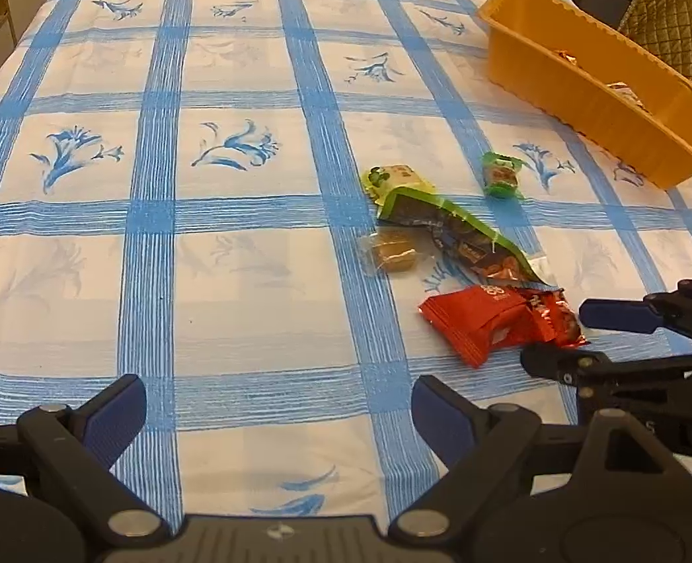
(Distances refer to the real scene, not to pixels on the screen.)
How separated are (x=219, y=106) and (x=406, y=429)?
252 millimetres

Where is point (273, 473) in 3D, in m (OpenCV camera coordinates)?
(-0.030, 0.085, 0.204)

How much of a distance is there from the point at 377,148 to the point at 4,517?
321 millimetres

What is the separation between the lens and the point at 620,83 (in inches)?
18.81

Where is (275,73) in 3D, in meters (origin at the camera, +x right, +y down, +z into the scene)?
(-0.053, -0.167, 0.368)

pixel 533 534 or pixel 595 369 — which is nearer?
pixel 533 534

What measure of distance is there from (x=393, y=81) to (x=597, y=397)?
30.5 cm

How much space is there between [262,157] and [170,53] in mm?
151

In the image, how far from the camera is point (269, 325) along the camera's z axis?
0.245m

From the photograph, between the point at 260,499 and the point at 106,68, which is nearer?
the point at 260,499

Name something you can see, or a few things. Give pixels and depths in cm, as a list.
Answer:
- orange bin (596, 88): 36.5 cm

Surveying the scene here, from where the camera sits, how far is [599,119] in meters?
0.392

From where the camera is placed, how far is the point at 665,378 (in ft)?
0.584

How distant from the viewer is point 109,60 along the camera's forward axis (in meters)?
0.344

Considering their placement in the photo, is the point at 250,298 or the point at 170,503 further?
the point at 250,298

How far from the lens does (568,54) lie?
490 millimetres

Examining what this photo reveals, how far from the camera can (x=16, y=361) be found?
0.201 meters

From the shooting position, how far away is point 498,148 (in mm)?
370
